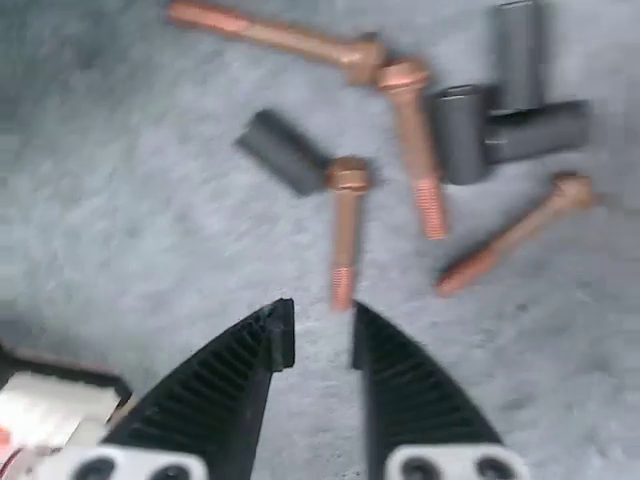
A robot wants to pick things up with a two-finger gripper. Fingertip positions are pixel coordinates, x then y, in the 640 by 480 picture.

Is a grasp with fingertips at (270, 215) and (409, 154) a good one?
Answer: No

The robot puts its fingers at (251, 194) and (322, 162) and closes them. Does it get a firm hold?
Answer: No

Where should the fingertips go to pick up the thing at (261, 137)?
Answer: [[253, 206], [405, 137]]

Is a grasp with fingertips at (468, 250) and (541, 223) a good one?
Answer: No

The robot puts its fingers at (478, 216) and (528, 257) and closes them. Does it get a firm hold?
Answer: Yes

